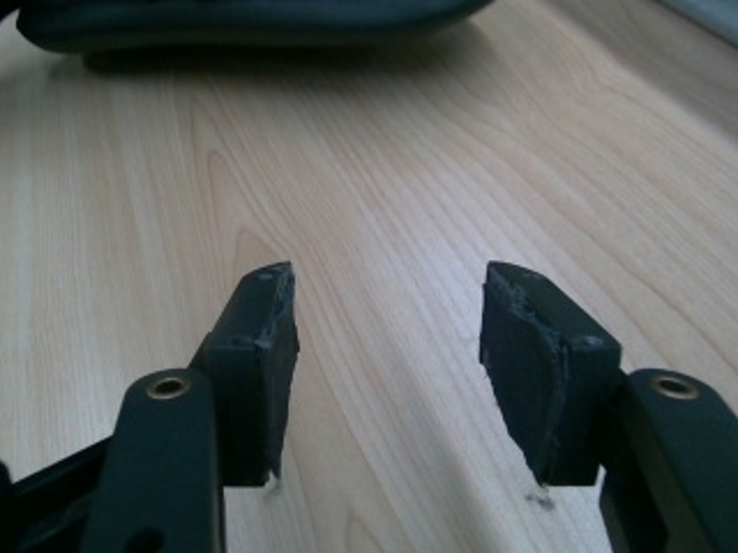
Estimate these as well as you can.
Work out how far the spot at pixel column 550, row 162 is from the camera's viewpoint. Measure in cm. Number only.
21.3
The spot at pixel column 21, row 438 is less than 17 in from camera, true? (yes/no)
Yes.
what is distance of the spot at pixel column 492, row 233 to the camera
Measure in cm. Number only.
19.9
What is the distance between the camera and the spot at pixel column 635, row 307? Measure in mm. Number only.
174
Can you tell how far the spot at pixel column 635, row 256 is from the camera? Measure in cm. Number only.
18.4
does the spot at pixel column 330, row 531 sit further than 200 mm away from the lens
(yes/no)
No.
